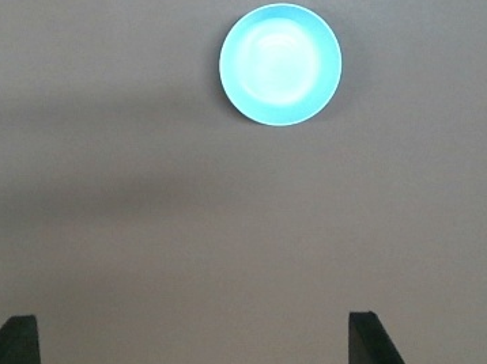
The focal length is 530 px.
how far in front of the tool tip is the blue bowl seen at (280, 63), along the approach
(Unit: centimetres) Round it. 40 centimetres
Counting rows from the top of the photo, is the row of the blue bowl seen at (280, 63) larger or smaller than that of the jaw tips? smaller
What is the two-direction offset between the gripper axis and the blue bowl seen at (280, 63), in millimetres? right: 69 millimetres, up: 85 millimetres
